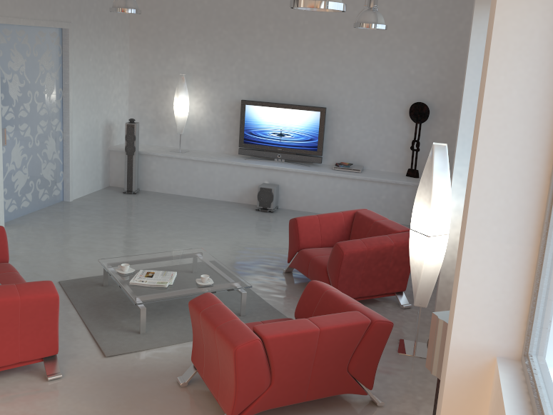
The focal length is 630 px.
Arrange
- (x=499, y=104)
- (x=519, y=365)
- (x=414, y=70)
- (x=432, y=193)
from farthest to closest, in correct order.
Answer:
(x=414, y=70), (x=432, y=193), (x=519, y=365), (x=499, y=104)

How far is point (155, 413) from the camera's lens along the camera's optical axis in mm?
4299

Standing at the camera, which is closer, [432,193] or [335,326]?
[335,326]

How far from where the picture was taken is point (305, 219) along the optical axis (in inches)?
265

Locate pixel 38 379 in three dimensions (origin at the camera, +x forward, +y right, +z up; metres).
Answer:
(4.62, -1.70, -1.23)

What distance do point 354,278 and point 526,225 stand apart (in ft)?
11.5

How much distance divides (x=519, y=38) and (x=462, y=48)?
23.3ft

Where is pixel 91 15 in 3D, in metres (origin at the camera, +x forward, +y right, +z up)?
(9.25, -2.71, 2.82)

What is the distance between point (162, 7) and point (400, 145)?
4.42 m

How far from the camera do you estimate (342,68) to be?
9.64m

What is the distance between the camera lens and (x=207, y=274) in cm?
603

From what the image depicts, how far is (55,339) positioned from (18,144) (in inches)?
169

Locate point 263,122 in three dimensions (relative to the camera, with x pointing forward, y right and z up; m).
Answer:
(9.92, -0.20, 1.34)

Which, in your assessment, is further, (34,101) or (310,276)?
(34,101)

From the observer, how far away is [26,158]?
8.41 meters

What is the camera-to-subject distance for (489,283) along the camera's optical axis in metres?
2.70

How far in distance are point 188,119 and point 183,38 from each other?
1.30m

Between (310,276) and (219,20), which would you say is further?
(219,20)

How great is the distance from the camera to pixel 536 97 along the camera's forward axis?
2487 millimetres

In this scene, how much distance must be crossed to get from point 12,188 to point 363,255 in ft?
15.8

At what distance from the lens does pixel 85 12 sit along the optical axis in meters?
9.09

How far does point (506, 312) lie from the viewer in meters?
2.72

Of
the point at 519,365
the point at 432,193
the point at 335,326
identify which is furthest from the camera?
the point at 432,193
